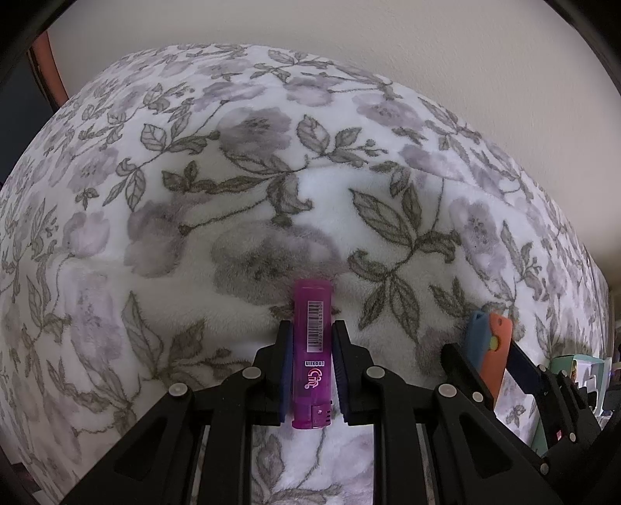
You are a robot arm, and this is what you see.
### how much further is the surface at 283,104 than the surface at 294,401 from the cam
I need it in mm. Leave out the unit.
75

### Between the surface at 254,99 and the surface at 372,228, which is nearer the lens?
surface at 372,228

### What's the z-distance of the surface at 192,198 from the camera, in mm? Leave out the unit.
144

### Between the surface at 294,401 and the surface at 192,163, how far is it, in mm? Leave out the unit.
172

